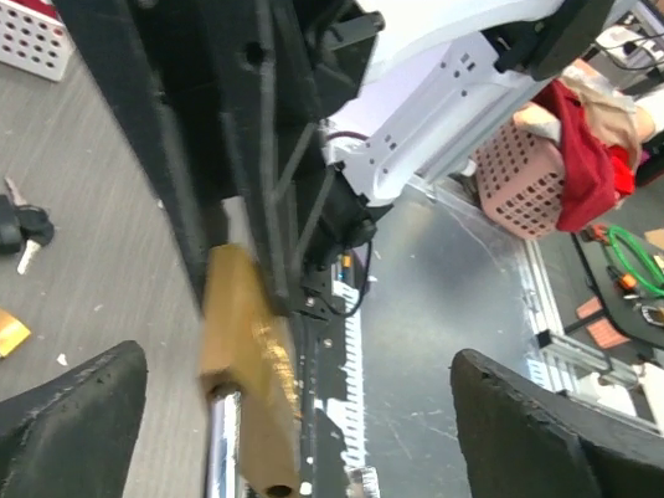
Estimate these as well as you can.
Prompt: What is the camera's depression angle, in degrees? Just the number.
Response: 38

